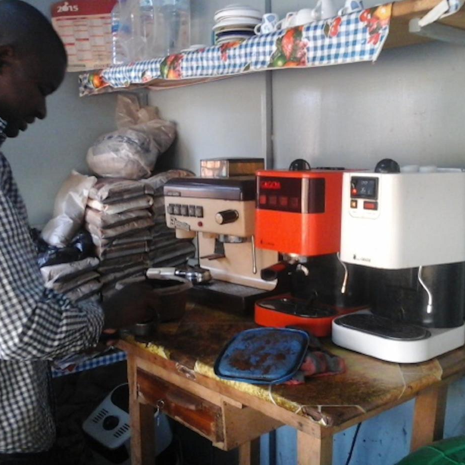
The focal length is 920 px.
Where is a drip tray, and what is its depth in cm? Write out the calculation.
Location: (382, 327)
Opposite edges: (336, 318), (430, 336)
Apparent size = √((430 − 336)² + (336 − 318)²) = 96 px
True size ≈ 17.1 cm
Depth = focal length × true size / apparent size = 920 × 17.1 / 96 = 163.9 cm
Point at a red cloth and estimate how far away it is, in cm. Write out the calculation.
Location: (317, 363)
Opposite edges: (284, 383), (336, 355)
Apparent size = √((336 − 284)² + (383 − 355)²) = 59 px
True size ≈ 9.9 cm
Depth = focal length × true size / apparent size = 920 × 9.9 / 59 = 154.4 cm
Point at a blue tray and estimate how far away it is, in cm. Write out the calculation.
Location: (263, 355)
Opposite edges: (213, 367), (307, 345)
Apparent size = √((307 − 213)² + (367 − 345)²) = 97 px
True size ≈ 16.3 cm
Depth = focal length × true size / apparent size = 920 × 16.3 / 97 = 154.6 cm
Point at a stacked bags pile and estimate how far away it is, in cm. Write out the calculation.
Location: (117, 209)
Opposite edges: (89, 297), (149, 107)
Apparent size = √((149 − 89)² + (297 − 107)²) = 199 px
True size ≈ 50.8 cm
Depth = focal length × true size / apparent size = 920 × 50.8 / 199 = 234.9 cm
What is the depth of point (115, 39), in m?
2.38
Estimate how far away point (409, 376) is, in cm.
155.9
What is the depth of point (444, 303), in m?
1.66
